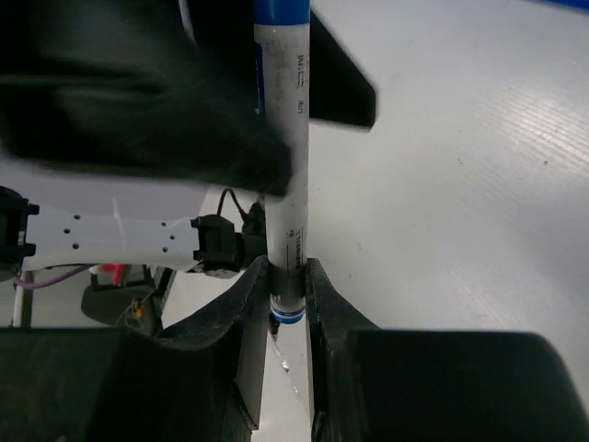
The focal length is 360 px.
Query: please estimate depth for the point at (379, 45)
Answer in centimeters.
Result: ~45.7 cm.
Query: Depth estimate for the point at (463, 75), please. Answer in centimeters.
Result: ~36.0 cm.
Query: At what distance from the camera does the point at (148, 62) appear, in centimeters?
Result: ~7.7 cm.
